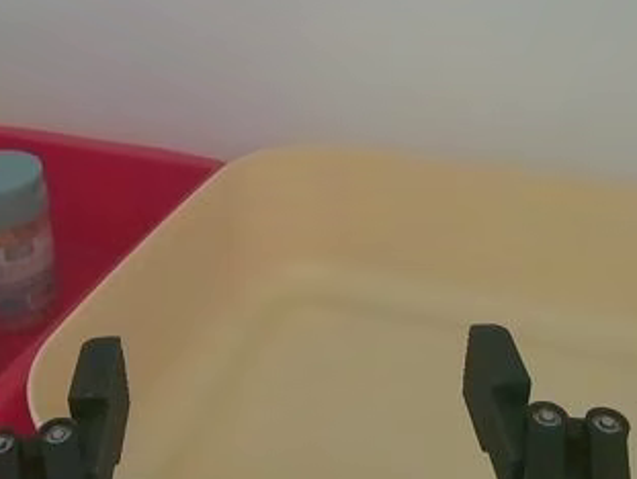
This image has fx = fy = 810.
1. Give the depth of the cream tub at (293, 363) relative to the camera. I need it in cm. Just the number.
39.4
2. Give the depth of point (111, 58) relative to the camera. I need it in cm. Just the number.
46.6
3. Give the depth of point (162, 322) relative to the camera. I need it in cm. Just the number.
35.3
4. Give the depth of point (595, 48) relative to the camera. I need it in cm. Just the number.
39.0
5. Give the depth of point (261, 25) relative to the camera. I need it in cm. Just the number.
43.1
